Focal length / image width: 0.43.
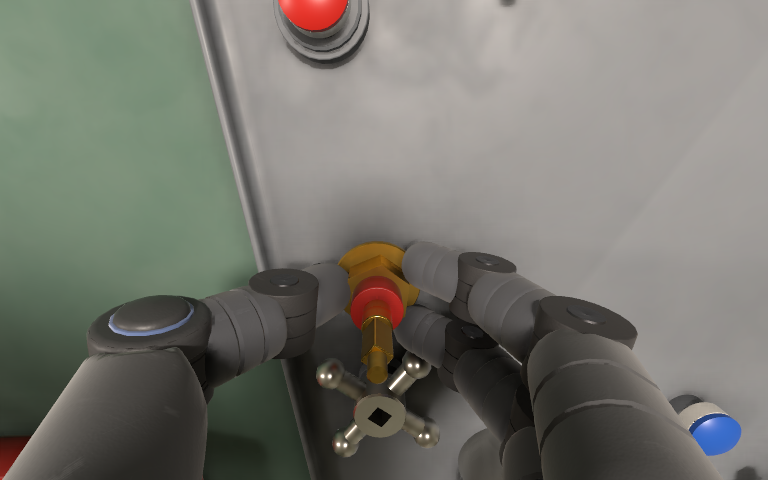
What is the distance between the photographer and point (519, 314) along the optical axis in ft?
0.323

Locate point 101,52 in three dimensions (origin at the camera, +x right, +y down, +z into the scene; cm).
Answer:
(-12.3, -8.1, 14.8)

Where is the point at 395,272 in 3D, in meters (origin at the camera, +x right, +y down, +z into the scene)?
(0.005, 0.014, 0.145)

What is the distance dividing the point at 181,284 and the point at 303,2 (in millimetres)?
145

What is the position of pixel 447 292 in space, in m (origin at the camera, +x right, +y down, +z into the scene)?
(0.024, 0.020, 0.129)

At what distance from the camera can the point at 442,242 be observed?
0.166 meters

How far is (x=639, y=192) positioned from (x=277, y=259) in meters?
0.175

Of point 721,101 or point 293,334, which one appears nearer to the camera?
point 293,334

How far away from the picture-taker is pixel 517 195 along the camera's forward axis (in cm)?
15.9

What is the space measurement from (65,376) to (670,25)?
1.137 feet

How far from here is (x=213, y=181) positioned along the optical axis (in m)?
0.163

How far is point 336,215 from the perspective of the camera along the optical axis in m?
0.162

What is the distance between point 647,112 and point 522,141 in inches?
2.14

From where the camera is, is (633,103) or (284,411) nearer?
(633,103)

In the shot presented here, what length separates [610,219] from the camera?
0.162m

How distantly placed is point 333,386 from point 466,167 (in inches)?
4.62

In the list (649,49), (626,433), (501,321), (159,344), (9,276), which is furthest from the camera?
(9,276)

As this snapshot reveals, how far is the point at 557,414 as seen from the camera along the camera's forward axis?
62 mm

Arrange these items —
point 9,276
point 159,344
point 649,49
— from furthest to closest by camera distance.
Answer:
point 9,276
point 649,49
point 159,344

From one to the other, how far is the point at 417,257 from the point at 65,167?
0.563 feet

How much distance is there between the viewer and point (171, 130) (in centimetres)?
15.7

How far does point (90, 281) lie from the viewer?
0.178 metres

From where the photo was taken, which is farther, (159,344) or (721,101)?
(721,101)
